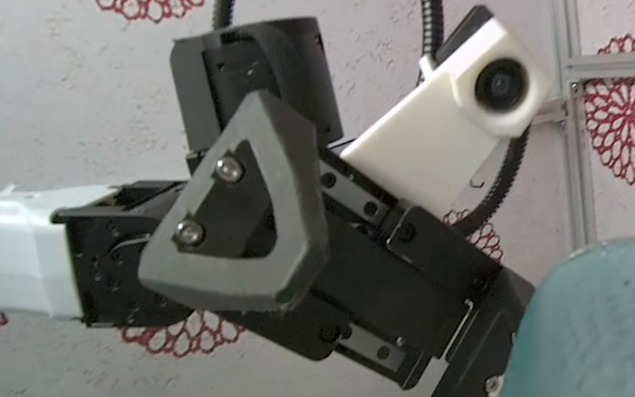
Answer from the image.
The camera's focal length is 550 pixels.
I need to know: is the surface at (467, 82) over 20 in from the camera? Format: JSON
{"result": false}
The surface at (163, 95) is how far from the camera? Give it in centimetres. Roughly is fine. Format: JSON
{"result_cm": 73}
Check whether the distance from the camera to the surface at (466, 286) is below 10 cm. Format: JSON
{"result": false}
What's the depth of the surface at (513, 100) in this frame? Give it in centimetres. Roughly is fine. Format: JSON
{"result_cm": 21}
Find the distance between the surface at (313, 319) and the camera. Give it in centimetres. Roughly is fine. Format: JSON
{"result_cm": 21}
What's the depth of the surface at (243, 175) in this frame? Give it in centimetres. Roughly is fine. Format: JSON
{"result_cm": 19}
